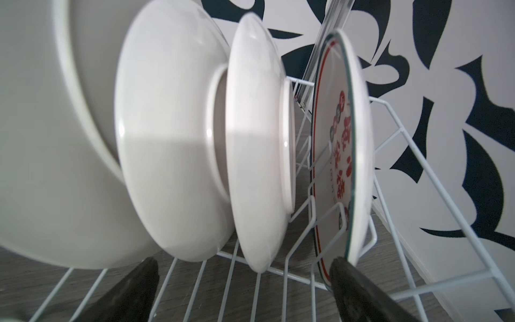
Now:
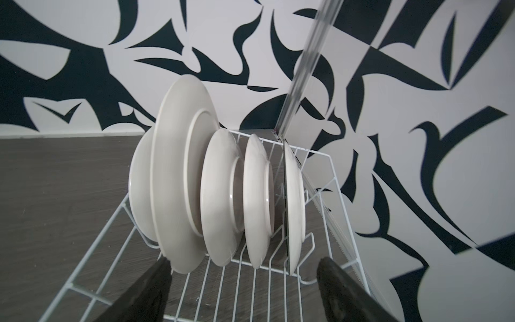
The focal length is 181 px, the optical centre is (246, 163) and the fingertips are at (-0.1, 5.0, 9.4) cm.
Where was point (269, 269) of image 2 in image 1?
[284, 275]
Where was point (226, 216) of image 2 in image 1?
[196, 160]
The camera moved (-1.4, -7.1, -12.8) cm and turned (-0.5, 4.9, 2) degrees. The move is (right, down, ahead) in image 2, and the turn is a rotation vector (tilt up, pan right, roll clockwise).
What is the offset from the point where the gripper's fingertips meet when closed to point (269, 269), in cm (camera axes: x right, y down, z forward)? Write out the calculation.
Same point in image 1: (284, 275)
Lens distortion: small
With the camera's turn undone = (284, 275) rotated by (0.5, -4.9, -2) degrees = (272, 270)
Disparity in x = 272 - 269 = 3 px, too small to triangulate
Depth: about 30.7 cm
Right of the camera: about 3.9 cm
Down from the camera: about 17.0 cm
From the fingertips = (right, down, depth) - fingertips = (3.9, 17.0, 30.7) - (-0.1, 5.0, 9.4) = (4.0, 12.0, 21.3) cm
If I closed now, would that point be between the fingertips? no
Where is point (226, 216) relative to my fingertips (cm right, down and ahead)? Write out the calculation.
Same point in image 1: (196, 160)
Lens distortion: small
With the camera's turn undone = (196, 160) rotated by (0.5, -4.9, -2) degrees = (179, 160)
Disparity in y = 160 - 216 = -56 px
Pixels from centre = 160 - 163 = -3 px
Depth = (focal length * move down - pixels from centre * move ahead) / disparity = (181 * (-7.1) - (-3) * (-12.8)) / (-56) = (-1285.1 - 38.4) / (-56) = -1323.5 / (-56) = 23.6 cm
Right of the camera: about -2.6 cm
Down from the camera: about 6.5 cm
From the fingertips = (right, down, depth) - fingertips = (-2.6, 6.5, 23.6) - (-0.1, 5.0, 9.4) = (-2.5, 1.5, 14.2) cm
If I closed now, would that point be between the fingertips? no
